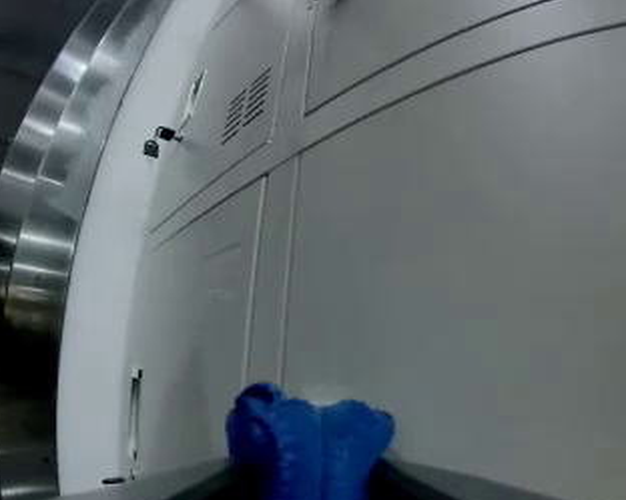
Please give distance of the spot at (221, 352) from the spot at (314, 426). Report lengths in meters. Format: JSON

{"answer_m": 0.124}

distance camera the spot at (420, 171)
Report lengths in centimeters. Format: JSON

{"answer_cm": 12.7}

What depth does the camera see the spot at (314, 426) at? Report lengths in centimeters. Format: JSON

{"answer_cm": 8.1}

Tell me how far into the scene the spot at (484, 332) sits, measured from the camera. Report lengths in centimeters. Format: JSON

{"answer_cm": 8.9}

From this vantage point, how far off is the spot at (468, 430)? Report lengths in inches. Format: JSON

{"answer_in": 3.2}

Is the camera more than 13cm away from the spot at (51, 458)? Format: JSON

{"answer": true}

